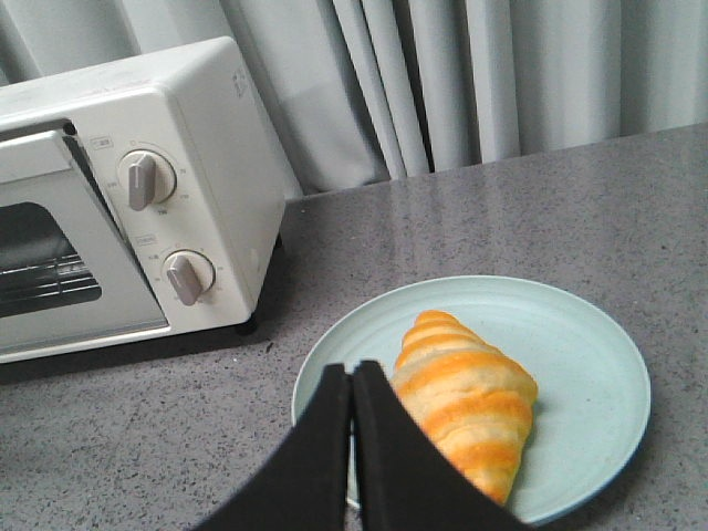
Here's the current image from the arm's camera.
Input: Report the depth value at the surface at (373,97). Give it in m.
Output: 0.609 m
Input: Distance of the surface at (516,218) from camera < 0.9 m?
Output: Yes
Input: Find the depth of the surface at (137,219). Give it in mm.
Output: 370 mm
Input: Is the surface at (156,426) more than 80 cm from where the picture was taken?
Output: No
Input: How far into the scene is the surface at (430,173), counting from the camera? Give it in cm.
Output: 64.9 cm
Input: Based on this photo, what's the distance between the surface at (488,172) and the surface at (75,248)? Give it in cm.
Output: 42.7 cm
